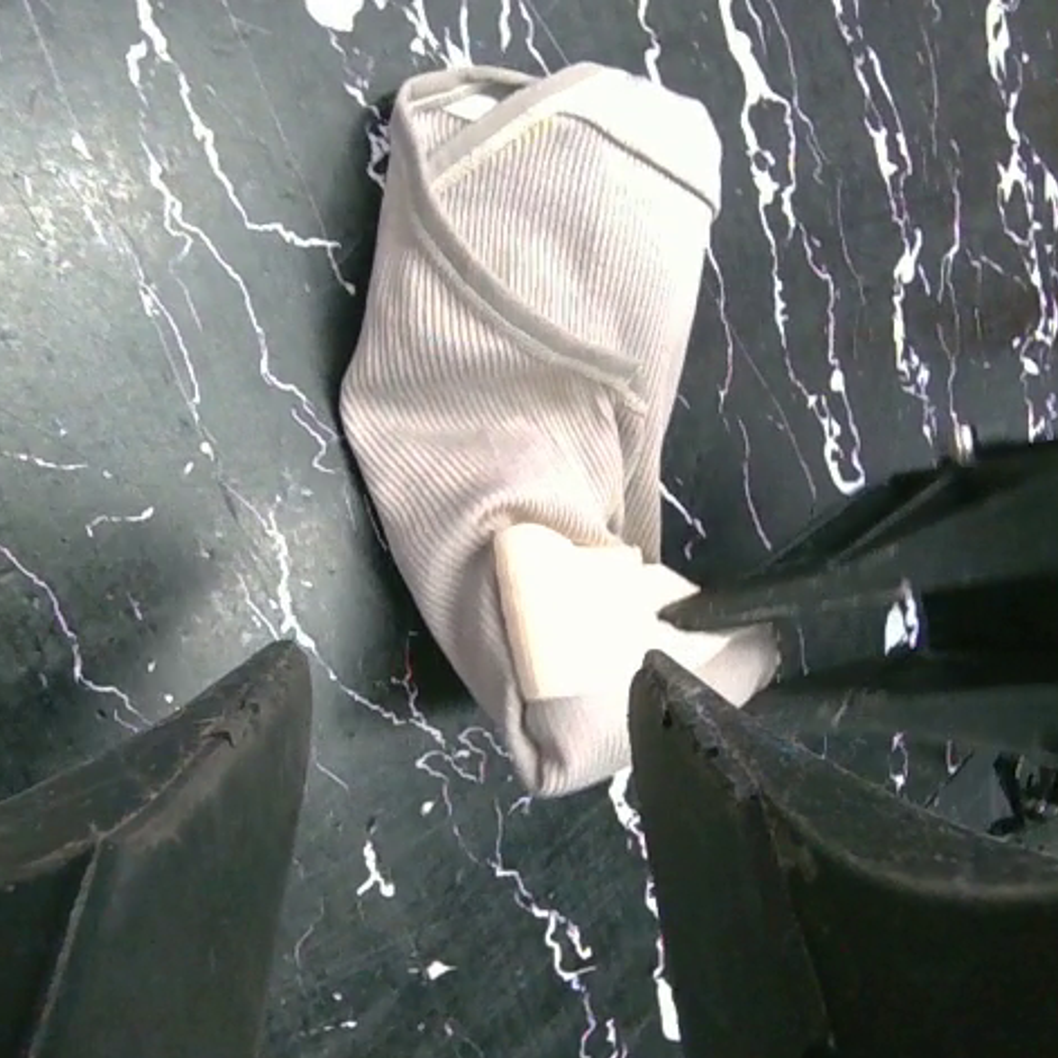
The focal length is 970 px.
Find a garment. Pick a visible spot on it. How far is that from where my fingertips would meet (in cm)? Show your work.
Where the fingertips would meet: pixel (465, 664), depth ≈ 14.9 cm
Garment: pixel (508, 391), depth ≈ 21.4 cm
Ahead = object depth − fingertip depth = 21.4 − 14.9 = 6.5 cm
Right of the fingertips ≈ 0.8 cm
Down from the fingertips ≈ -5.2 cm
Distance = √(ahead² + right² + down²) = √(6.5² + 0.8² + (-5.2)²) = 8.4 cm
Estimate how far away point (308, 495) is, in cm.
21.0
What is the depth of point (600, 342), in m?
0.221
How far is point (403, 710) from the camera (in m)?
0.229
